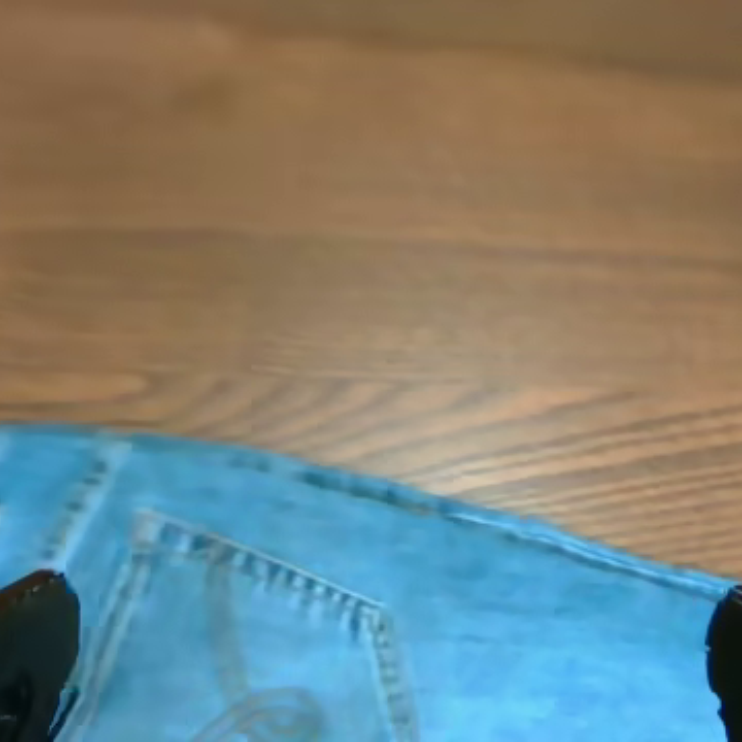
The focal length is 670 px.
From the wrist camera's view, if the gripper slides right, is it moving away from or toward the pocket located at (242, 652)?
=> away from
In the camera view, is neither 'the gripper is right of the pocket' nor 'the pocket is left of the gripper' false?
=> yes
